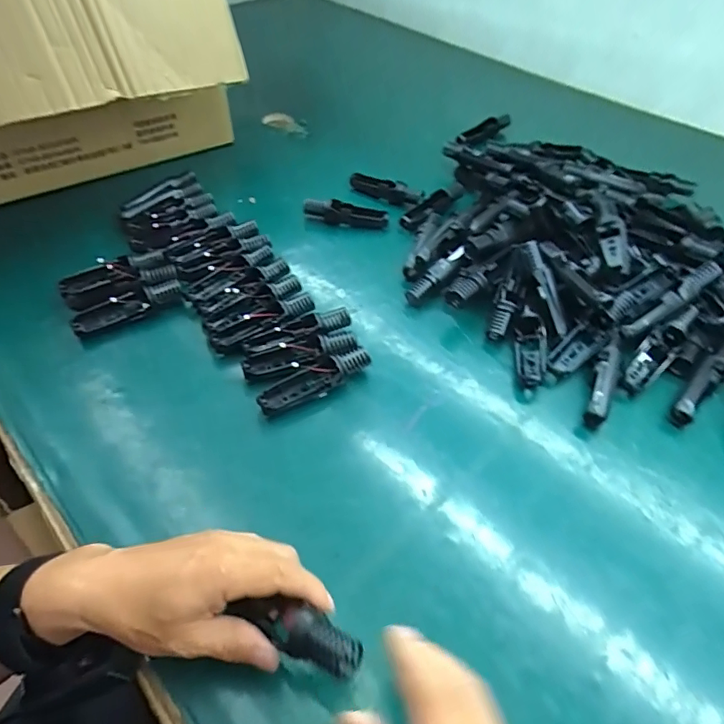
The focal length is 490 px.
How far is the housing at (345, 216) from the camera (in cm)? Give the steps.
Edge pixels: (302, 209), (388, 218)
Physical size: about 12.4 cm
Size in the image = sqrt((388 - 302)^2 + (218 - 209)^2) = 86 px
Distance = focal length * physical size / size in the image = 490 * 12.4 / 86 = 70.7 cm
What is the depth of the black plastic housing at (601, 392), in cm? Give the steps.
Edge pixels: (613, 343), (591, 431)
Physical size: about 9.3 cm
Size in the image = sqrt((613 - 591)^2 + (431 - 343)^2) = 91 px
Distance = focal length * physical size / size in the image = 490 * 9.3 / 91 = 50.1 cm
